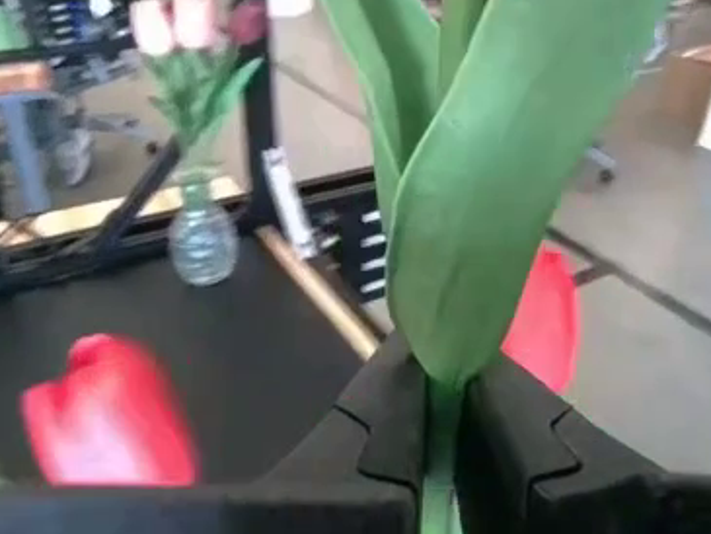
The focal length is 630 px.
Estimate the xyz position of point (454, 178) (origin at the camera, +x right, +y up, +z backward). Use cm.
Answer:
(1.3, 1.1, -8.1)

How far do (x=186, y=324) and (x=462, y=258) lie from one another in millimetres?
639

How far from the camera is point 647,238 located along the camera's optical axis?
2462 mm

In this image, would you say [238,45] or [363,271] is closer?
[238,45]

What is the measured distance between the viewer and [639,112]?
146.34 inches

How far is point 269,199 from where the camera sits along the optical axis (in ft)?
2.797

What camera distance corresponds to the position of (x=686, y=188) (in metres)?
2.836

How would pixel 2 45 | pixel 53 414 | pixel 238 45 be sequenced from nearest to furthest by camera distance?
pixel 53 414, pixel 238 45, pixel 2 45

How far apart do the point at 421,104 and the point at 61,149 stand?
3.071 meters

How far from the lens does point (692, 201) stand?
2.720m

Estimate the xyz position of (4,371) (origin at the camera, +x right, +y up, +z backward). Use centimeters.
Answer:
(-34.2, -10.1, -62.7)

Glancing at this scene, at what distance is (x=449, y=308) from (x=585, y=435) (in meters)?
0.026

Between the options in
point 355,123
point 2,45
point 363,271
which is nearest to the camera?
point 363,271

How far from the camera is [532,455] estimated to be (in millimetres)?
64

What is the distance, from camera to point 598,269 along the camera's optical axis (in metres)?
2.254

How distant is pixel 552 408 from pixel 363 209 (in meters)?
0.861

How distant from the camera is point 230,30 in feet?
1.916

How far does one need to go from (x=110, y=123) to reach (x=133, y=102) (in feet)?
0.728

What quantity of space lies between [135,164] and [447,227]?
10.302ft

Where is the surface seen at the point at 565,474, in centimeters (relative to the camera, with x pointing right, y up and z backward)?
(2.0, -2.0, -6.0)

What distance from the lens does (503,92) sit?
7.5cm

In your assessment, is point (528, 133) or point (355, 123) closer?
point (528, 133)
